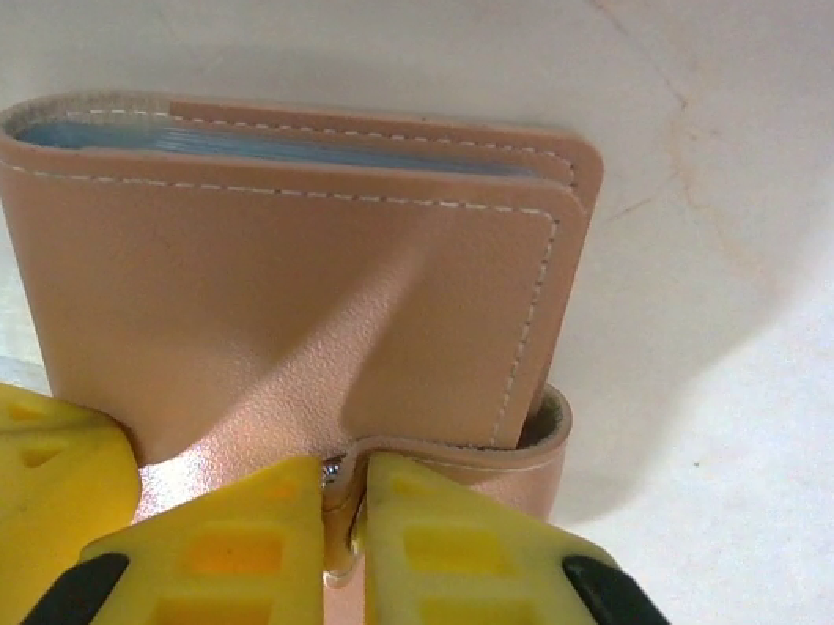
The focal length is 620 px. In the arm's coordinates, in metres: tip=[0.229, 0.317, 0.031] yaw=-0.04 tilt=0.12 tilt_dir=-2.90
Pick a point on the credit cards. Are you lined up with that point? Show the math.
Credit cards: pixel (262, 145)
Spot straight below the gripper: (356, 410)
Offset right in the image ≈ -0.013 m
Offset up in the image ≈ 0.051 m
Image right, in the arm's axes = (cos(yaw), sin(yaw)) = (cos(-0.04), sin(-0.04)) = (0.999, -0.040)
Image up, in the arm's axes = (-sin(yaw), cos(yaw)) = (0.040, 0.999)
Move = offset right * image right + offset up * image up = -0.013 * (0.999, -0.040) + 0.051 * (0.040, 0.999) = (-0.011, 0.051) m
Target = tip + move = (0.229, 0.317) + (-0.011, 0.051) = (0.218, 0.368) m
Length of the move = sqrt((-0.011)^2 + 0.051^2) = 0.052 m
Lined up (within 0.02 m)? 0.052 >= 0.02, so no
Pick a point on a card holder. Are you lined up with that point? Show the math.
Card holder: pixel (291, 285)
Spot straight below the gripper: (356, 410)
Offset right in the image ≈ -0.007 m
Offset up in the image ≈ 0.035 m
Image right, in the arm's axes = (cos(yaw), sin(yaw)) = (cos(-0.04), sin(-0.04)) = (0.999, -0.040)
Image up, in the arm's axes = (-sin(yaw), cos(yaw)) = (0.040, 0.999)
Move = offset right * image right + offset up * image up = -0.007 * (0.999, -0.040) + 0.035 * (0.040, 0.999) = (-0.006, 0.035) m
Target = tip + move = (0.229, 0.317) + (-0.006, 0.035) = (0.223, 0.352) m
Length of the move = sqrt((-0.006)^2 + 0.035^2) = 0.036 m
Lined up (within 0.02 m)? 0.036 >= 0.02, so no
